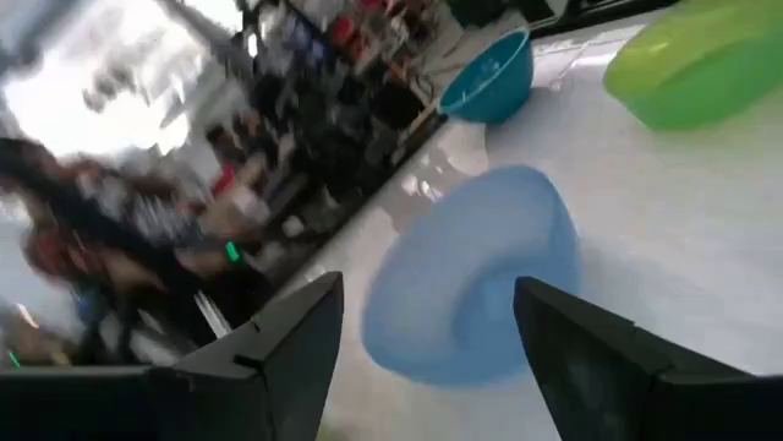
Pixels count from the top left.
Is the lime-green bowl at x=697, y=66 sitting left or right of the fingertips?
right
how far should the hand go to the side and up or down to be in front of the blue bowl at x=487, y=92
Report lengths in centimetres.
10.6 right, 3.4 up
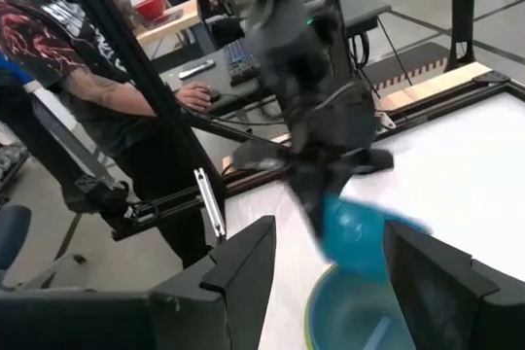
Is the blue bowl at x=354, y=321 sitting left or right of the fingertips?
right
